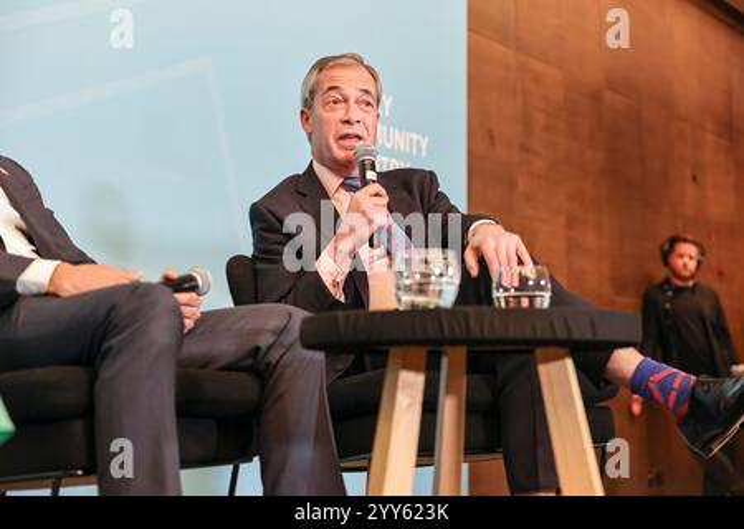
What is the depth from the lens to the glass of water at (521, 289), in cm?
218.8
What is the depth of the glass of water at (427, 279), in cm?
211.1
